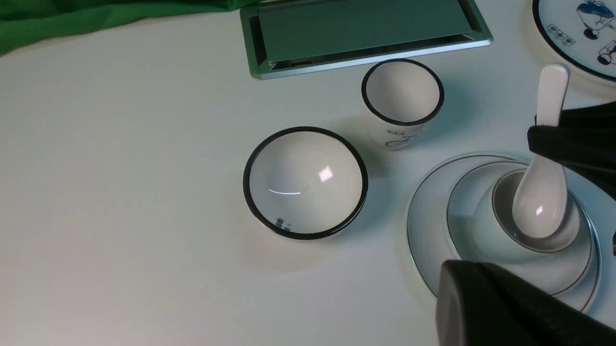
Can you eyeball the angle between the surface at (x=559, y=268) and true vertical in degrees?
89°
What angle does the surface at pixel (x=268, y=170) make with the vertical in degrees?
35°
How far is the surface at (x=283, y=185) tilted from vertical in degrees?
61°
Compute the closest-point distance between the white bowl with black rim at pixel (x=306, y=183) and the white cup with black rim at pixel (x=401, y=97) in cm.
2.4 centimetres
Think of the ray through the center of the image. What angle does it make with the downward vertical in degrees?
27°
